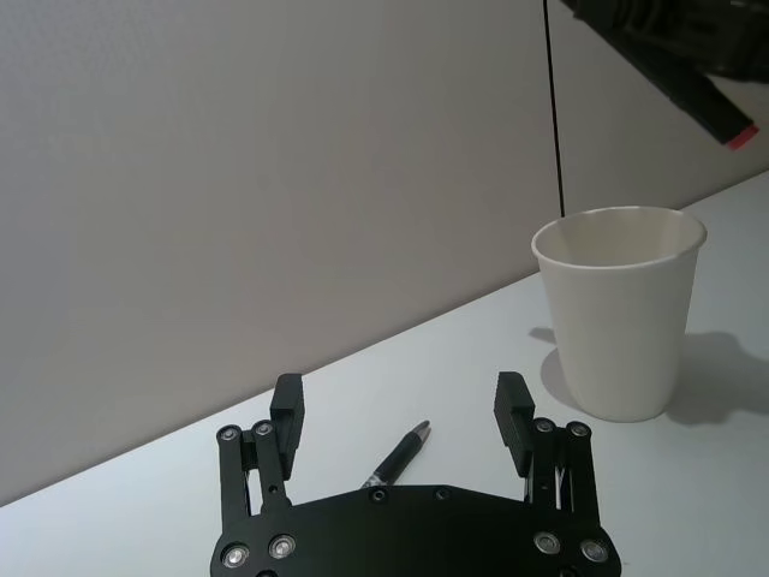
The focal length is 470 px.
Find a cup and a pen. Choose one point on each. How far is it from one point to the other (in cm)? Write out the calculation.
Cup: at (623, 323), depth ≈ 25.4 cm
Pen: at (388, 471), depth ≈ 28.7 cm
Gap in the image plane ≈ 15.6 cm
Depth gap = 28.7 - 25.4 = 3.3 cm
Straight-line distance = √(gap in the image plane² + depth gap²) = √(15.6² + 3.3²) = 15.9 cm
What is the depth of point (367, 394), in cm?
37.7
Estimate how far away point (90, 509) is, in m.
0.332
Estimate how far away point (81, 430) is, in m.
0.367
